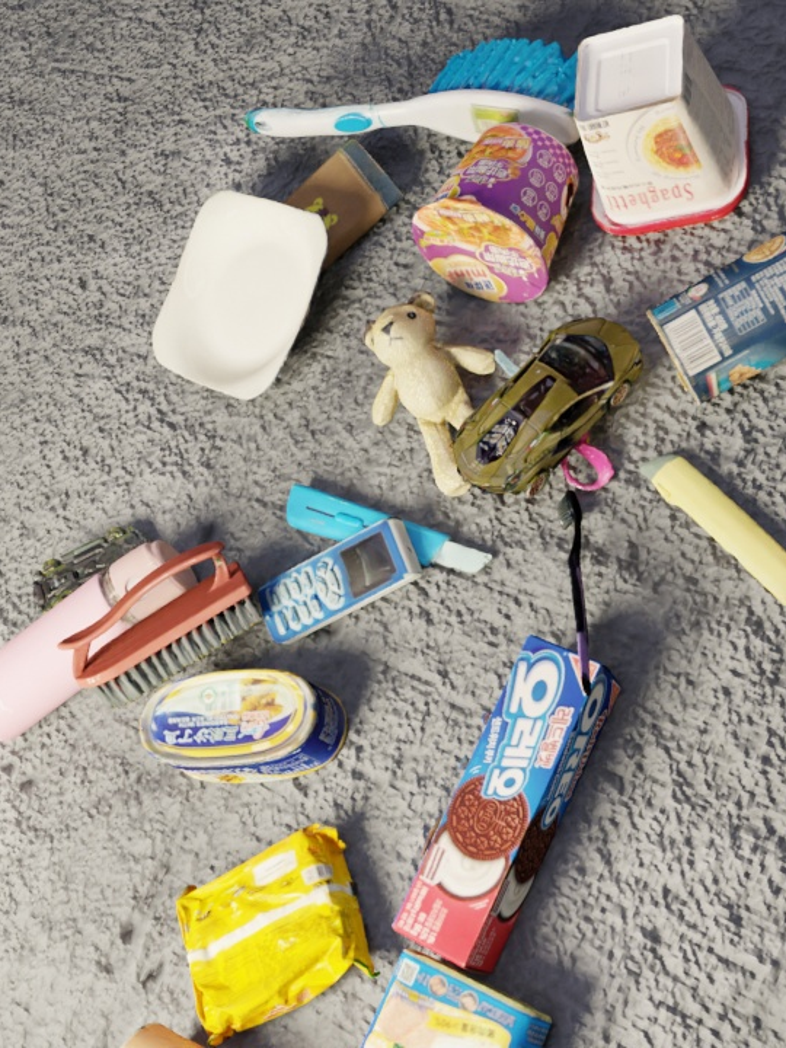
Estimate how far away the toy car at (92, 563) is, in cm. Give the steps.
Endpoints: (33, 596), (133, 525)
True size ≈ 10.0 cm
Size in pixels = sqrt((133 - 33)^2 + (596 - 525)^2) = 123 px
Focal length ≈ 1340 px
Distance from the camera = focal length * true size / size in pixels = 1340 * 10.0 / 123 = 108.9 cm
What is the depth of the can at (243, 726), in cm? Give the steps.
Endpoints: (139, 725), (347, 725)
True size ≈ 15.0 cm
Size in pixels = 347 - 139 = 208 px
Distance from the camera = focal length * true size / size in pixels = 1340 * 15.0 / 208 = 96.6 cm
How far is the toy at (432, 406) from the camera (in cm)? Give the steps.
Endpoints: (435, 298), (436, 484)
True size ≈ 13.8 cm
Size in pixels = sqrt((436 - 435)^2 + (484 - 298)^2) = 186 px
Distance from the camera = focal length * true size / size in pixels = 1340 * 13.8 / 186 = 99.4 cm
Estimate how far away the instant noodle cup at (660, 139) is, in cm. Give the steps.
Endpoints: (665, 16), (665, 229)
True size ≈ 15.3 cm
Size in pixels = 229 - 16 = 213 px
Distance from the camera = focal length * true size / size in pixels = 1340 * 15.3 / 213 = 96.3 cm
